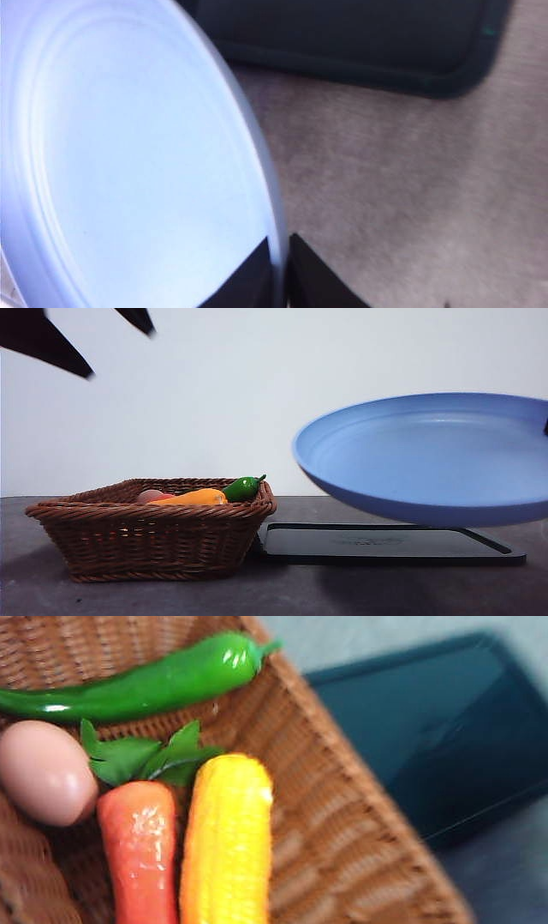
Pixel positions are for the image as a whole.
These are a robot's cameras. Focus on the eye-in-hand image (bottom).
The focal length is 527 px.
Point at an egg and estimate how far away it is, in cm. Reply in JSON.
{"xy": [44, 771], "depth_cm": 26.4}
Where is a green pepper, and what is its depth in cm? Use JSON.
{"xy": [143, 683], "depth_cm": 30.9}
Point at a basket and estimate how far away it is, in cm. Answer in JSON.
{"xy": [338, 876], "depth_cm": 32.5}
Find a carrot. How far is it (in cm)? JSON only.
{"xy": [141, 894], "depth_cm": 26.1}
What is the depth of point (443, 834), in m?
0.382
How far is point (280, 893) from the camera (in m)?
0.318
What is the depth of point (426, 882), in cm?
29.2
